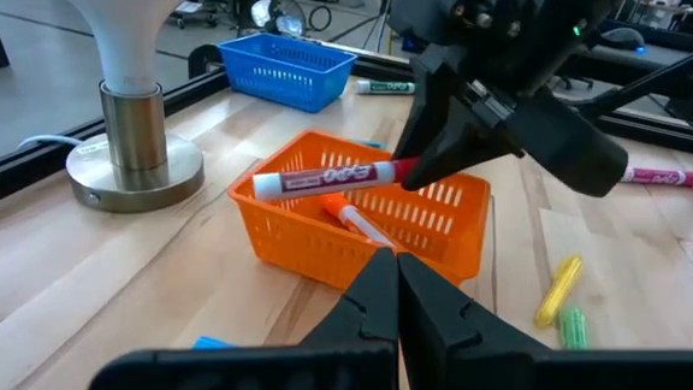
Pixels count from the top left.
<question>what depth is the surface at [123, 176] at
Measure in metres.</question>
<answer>~0.301 m.</answer>
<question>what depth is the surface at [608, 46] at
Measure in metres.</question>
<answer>~0.861 m.</answer>
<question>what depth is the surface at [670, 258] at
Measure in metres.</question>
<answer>~0.327 m.</answer>
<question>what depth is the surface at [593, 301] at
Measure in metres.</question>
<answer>~0.272 m.</answer>
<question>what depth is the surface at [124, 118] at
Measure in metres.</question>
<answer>~0.286 m.</answer>
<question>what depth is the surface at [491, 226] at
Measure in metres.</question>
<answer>~0.336 m.</answer>
